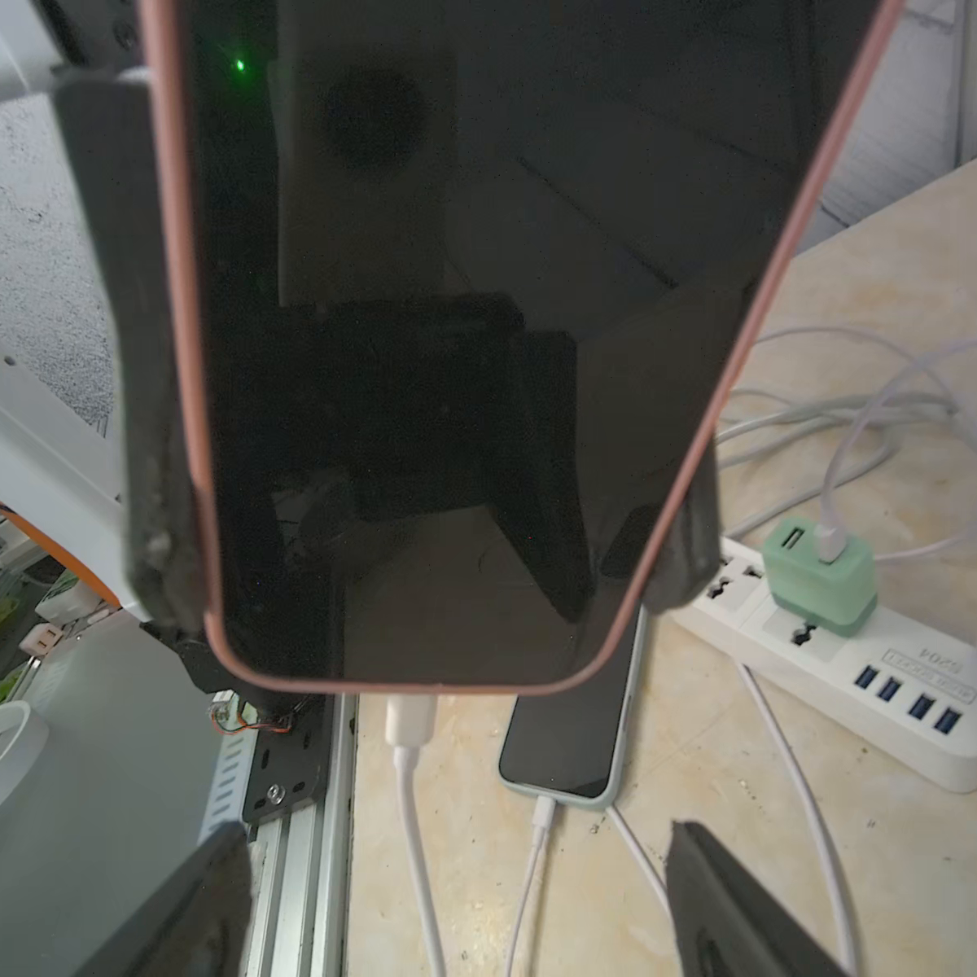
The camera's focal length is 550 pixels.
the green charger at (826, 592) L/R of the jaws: right
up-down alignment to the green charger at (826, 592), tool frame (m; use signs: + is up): -0.050
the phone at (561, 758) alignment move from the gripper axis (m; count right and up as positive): [0.054, -0.167]
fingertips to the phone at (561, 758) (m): 0.236
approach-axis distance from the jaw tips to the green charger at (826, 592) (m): 0.143
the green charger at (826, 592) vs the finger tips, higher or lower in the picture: higher
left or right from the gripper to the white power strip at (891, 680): right
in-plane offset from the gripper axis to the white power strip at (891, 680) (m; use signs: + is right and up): [0.187, -0.080]
